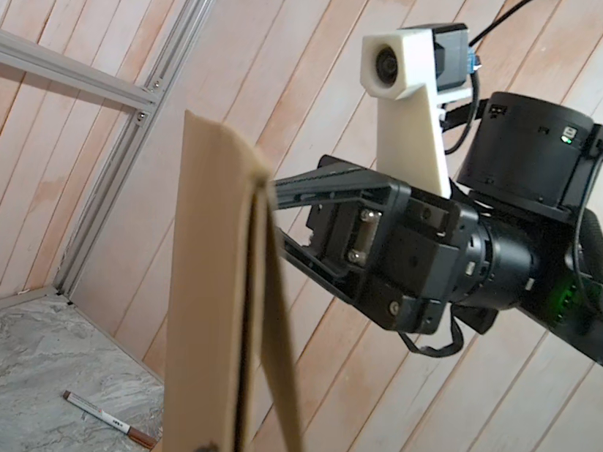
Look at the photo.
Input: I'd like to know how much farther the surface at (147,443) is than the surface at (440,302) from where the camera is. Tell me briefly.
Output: Approximately 393 millimetres.
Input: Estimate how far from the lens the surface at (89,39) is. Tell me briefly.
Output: Estimated at 658 millimetres.
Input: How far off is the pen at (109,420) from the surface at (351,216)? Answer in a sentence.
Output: It's about 537 millimetres.
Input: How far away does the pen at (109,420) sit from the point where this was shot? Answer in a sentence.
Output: The camera is 648 millimetres from the pen at (109,420).
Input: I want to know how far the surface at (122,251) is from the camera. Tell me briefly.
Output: Somewhere near 886 millimetres.
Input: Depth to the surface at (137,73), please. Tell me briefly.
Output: About 800 millimetres.
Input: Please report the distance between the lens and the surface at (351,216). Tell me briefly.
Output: Depth: 268 millimetres.
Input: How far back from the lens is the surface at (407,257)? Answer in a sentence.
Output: It's 265 millimetres away.
